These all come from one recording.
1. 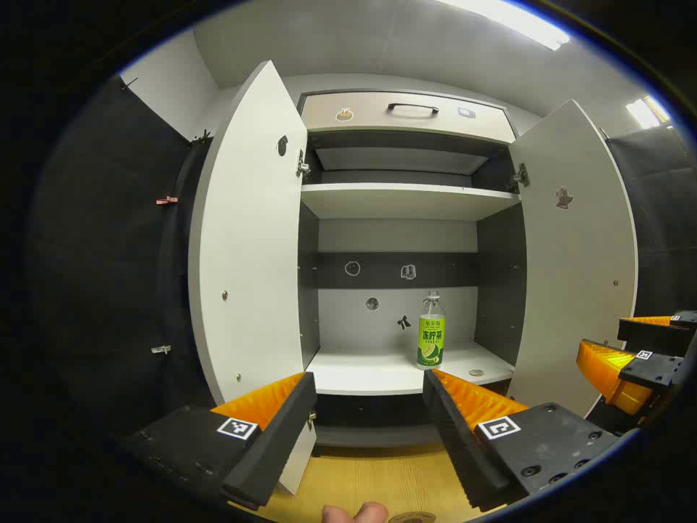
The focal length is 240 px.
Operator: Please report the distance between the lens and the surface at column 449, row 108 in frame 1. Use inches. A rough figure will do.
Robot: Maybe 16 inches.
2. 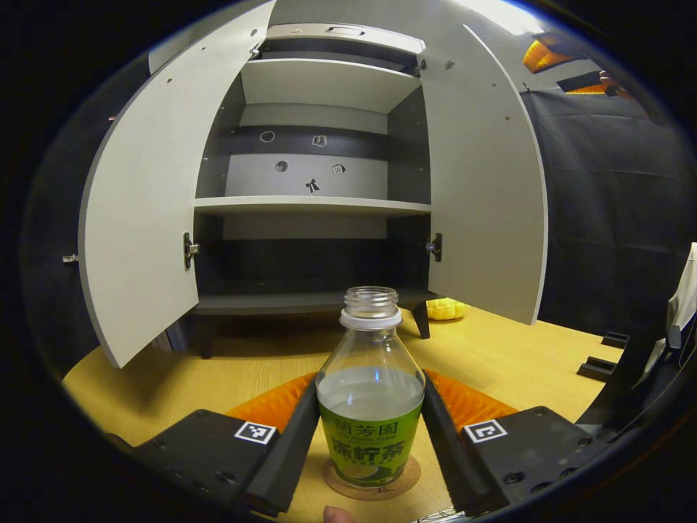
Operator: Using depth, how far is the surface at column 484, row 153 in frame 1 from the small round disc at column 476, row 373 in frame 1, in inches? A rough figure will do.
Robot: Straight line: 25 inches.
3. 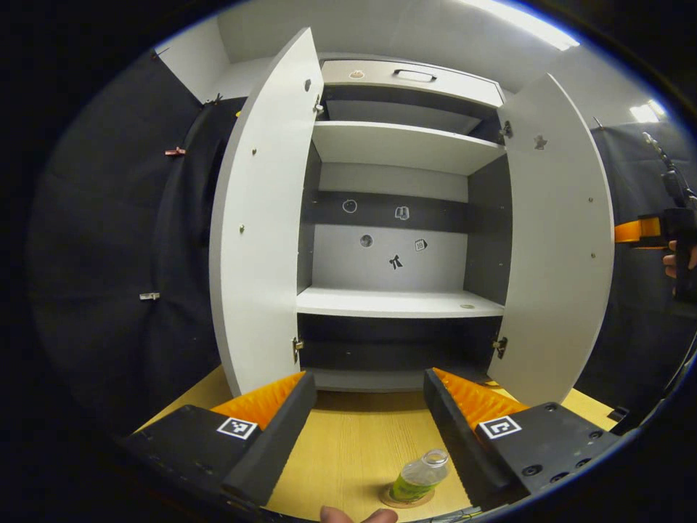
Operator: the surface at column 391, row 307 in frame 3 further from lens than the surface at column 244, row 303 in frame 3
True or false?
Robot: true
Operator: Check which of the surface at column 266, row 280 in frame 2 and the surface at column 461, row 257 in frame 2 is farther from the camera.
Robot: The farther one is the surface at column 266, row 280 in frame 2.
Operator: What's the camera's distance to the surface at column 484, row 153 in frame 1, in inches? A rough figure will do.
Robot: The depth is 19 inches.
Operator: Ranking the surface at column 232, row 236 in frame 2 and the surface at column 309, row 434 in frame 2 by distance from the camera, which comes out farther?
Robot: The surface at column 232, row 236 in frame 2 is further away.
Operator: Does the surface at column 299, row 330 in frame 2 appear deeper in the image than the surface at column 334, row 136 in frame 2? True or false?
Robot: false
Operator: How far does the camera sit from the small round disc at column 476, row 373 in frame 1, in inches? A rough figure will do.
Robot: Its depth is about 16 inches.
